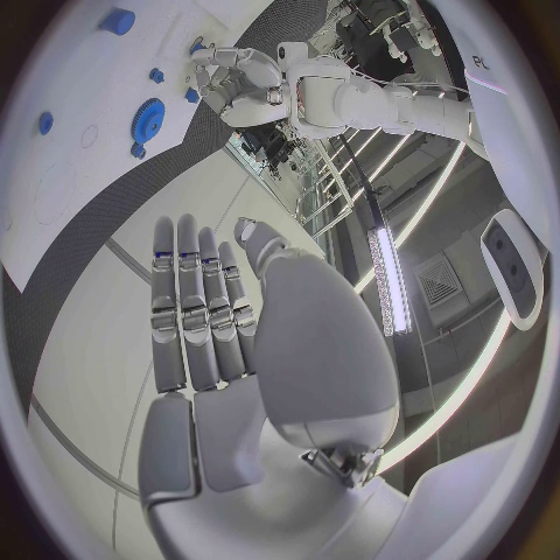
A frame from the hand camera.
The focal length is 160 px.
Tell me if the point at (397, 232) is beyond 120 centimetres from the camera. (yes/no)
Yes

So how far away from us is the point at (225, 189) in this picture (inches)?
46.6

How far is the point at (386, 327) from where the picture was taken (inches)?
20.2

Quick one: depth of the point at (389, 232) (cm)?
57.2

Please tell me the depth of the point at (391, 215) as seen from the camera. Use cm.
258.1

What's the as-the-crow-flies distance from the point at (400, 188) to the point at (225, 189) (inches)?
134.5

